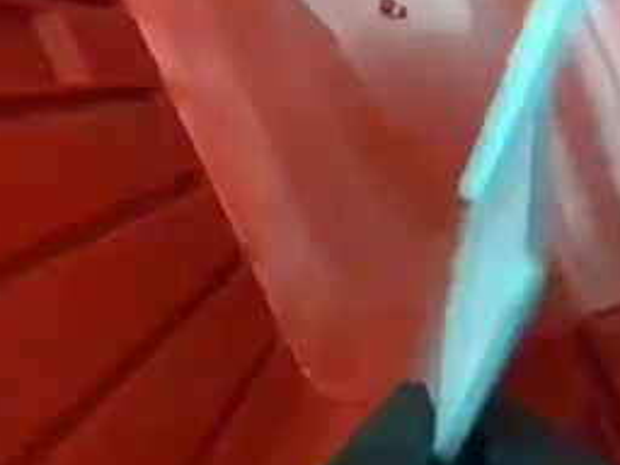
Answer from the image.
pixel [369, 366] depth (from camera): 286 millimeters
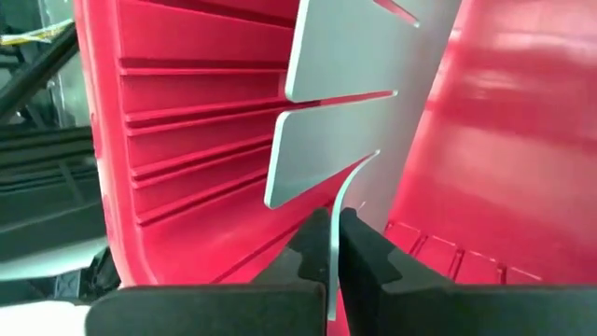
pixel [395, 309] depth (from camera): 51 millimeters
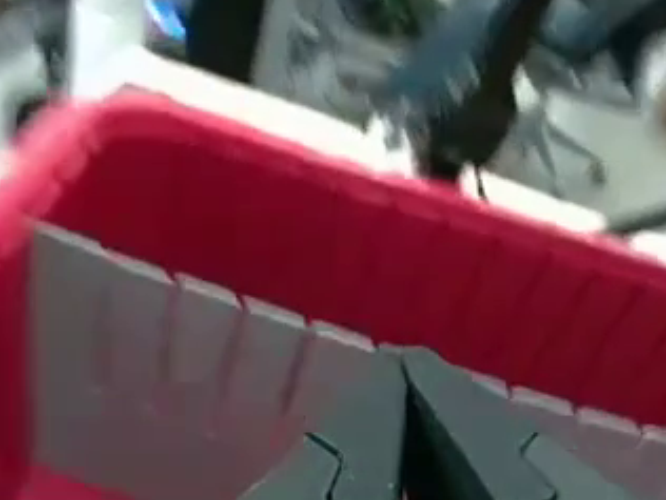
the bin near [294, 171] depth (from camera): 388 millimeters
